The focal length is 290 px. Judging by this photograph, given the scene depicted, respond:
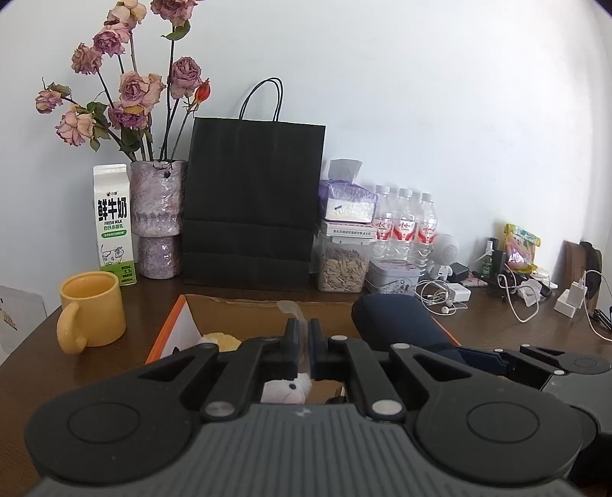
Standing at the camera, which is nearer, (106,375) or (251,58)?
(106,375)

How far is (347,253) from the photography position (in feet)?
1.87

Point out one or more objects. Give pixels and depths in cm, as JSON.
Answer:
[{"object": "milk carton", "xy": [114, 224], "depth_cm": 44.2}, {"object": "black paper bag", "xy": [253, 203], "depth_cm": 52.3}, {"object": "tissue pack", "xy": [348, 201], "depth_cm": 51.8}, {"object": "yellow mug", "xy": [92, 312], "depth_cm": 28.7}, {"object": "small tin", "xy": [394, 276], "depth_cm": 57.6}]

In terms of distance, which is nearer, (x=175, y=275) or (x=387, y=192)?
(x=175, y=275)

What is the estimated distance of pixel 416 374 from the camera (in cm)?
7.1

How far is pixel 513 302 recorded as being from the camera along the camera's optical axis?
1.993ft

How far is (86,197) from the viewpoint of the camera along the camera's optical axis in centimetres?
55.7

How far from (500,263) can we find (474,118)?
0.42 metres

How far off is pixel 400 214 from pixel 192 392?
64.8 cm

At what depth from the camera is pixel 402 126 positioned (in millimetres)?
617

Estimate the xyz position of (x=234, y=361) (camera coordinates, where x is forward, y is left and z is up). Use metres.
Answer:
(0.082, 0.022, -0.033)

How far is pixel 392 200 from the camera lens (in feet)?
2.11

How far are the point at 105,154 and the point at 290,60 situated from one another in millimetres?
491

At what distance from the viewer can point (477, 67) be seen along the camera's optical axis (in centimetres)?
58.3

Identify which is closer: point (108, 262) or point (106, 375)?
point (106, 375)

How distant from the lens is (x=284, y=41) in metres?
0.52

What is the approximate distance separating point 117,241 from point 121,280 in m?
0.08

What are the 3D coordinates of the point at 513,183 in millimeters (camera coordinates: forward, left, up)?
(701, -658, 225)
